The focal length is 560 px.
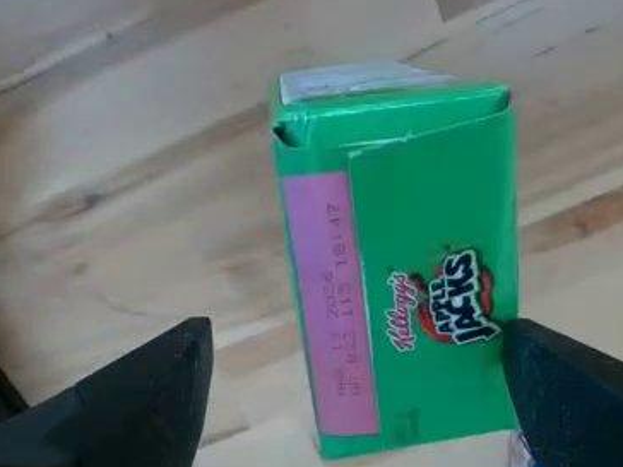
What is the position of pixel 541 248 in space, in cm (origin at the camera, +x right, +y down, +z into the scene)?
(9.8, 0.7, 23.4)

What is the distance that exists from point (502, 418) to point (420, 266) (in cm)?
3.8

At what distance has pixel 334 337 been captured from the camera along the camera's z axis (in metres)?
0.10

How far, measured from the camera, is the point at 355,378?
0.345 ft

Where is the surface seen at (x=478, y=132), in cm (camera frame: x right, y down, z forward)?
(2.8, -1.7, 9.3)

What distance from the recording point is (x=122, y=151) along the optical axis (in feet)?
0.67

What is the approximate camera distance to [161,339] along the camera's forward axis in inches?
3.61

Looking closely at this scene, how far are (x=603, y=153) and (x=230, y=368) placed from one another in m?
0.18

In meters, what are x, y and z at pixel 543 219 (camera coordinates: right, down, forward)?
(0.096, -0.006, 0.230)

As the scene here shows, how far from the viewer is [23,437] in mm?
59

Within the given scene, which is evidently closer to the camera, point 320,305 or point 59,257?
point 320,305

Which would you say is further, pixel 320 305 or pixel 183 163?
pixel 183 163

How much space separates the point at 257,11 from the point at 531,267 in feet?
0.50

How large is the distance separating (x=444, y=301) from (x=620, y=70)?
16.2 centimetres

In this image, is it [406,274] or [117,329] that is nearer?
[406,274]

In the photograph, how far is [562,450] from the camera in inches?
3.34

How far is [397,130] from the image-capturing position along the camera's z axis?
0.303 feet

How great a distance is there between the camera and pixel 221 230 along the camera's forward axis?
219mm

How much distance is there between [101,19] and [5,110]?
0.05 m

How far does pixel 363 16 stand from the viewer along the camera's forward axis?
19.7cm

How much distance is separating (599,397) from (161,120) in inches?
6.73
